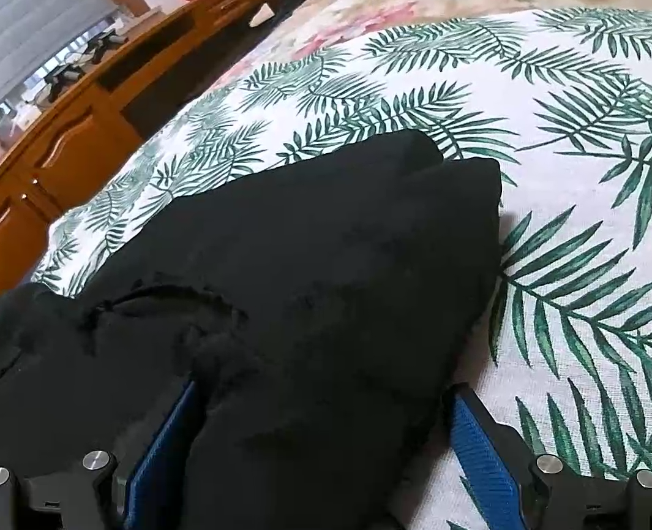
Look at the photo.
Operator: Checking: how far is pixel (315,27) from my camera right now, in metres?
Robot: 0.656 m.
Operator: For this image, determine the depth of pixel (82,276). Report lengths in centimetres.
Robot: 34.1 cm.
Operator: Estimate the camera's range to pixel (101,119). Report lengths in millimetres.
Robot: 995 mm.
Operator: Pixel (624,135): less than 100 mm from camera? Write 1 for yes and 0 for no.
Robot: 0
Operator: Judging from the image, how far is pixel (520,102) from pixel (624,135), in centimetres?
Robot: 7.7 cm.
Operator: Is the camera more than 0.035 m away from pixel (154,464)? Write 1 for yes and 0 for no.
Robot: 1
